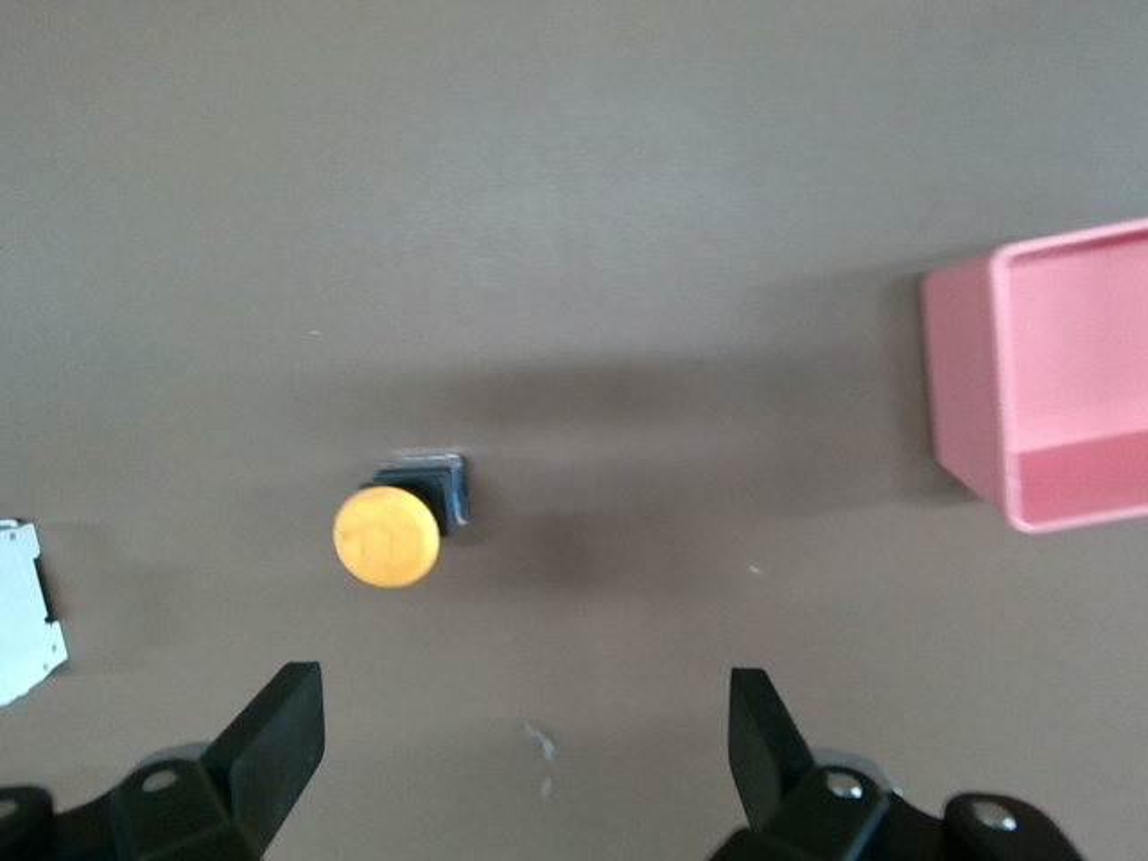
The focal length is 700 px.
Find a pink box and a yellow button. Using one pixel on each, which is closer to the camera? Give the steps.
Pink box: at (1034, 323), depth ≈ 31.9 cm
Yellow button: at (384, 533), depth ≈ 25.8 cm
Compare the depths: 25.8 < 31.9
Closer: yellow button
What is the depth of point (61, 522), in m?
0.337
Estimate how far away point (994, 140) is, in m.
0.304
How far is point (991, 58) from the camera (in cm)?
29.8
